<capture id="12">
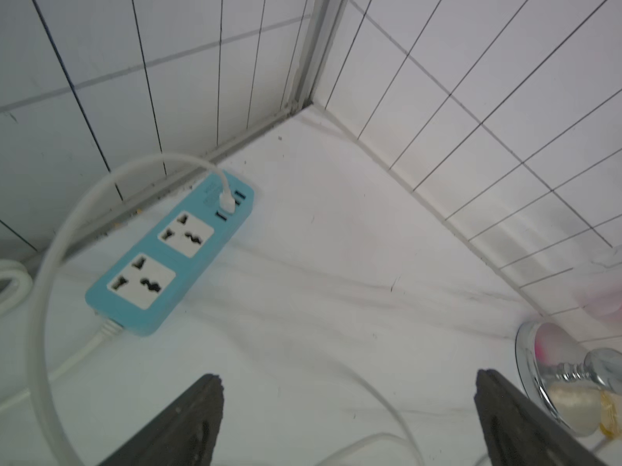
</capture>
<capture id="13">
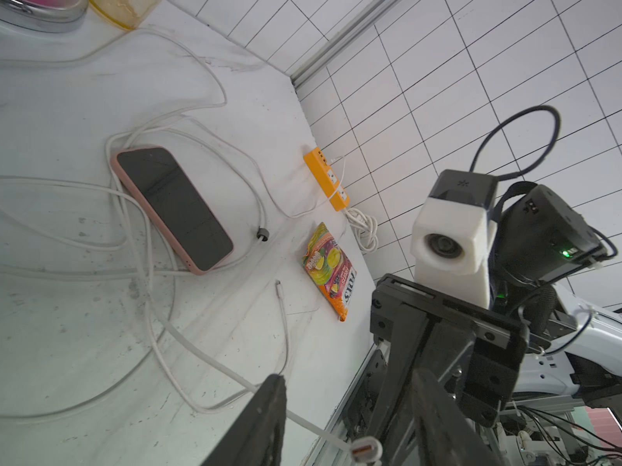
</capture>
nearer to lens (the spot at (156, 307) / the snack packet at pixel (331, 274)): the spot at (156, 307)
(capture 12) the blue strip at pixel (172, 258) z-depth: 9.9 in
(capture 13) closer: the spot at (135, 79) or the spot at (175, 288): the spot at (175, 288)
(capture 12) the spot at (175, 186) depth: 12.2 in
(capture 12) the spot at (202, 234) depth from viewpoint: 10.7 in
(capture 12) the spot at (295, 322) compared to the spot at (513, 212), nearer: the spot at (295, 322)
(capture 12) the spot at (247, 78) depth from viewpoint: 14.2 in
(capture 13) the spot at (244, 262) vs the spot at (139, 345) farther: the spot at (244, 262)
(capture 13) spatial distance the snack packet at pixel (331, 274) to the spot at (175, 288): 11.3 in
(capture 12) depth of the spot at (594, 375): 12.1 in
